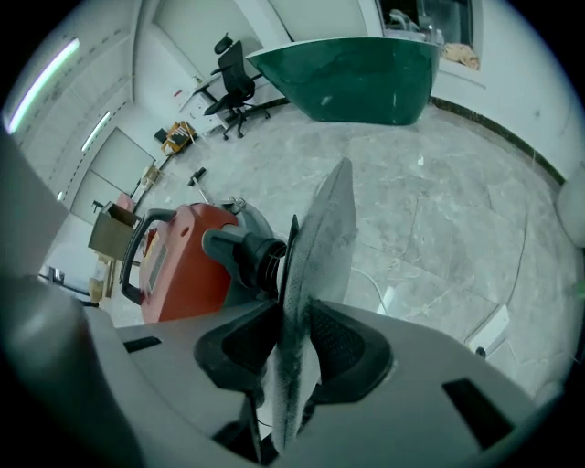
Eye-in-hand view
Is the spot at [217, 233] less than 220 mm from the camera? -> yes
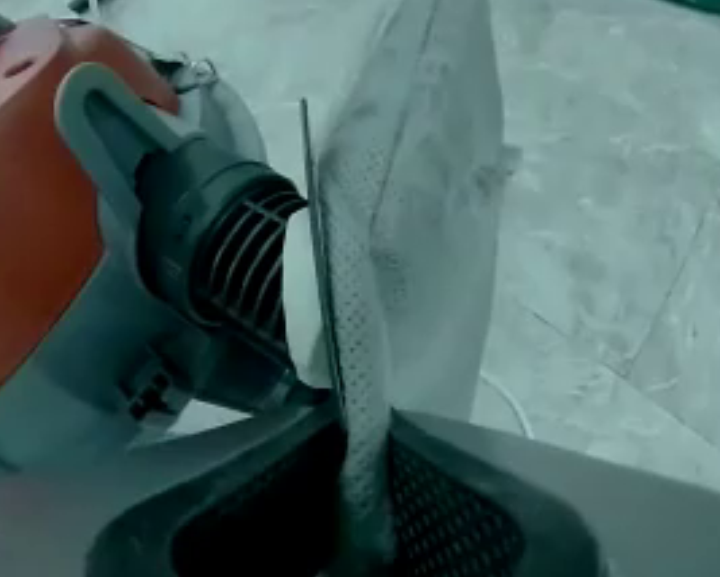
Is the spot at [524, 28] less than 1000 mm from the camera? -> yes
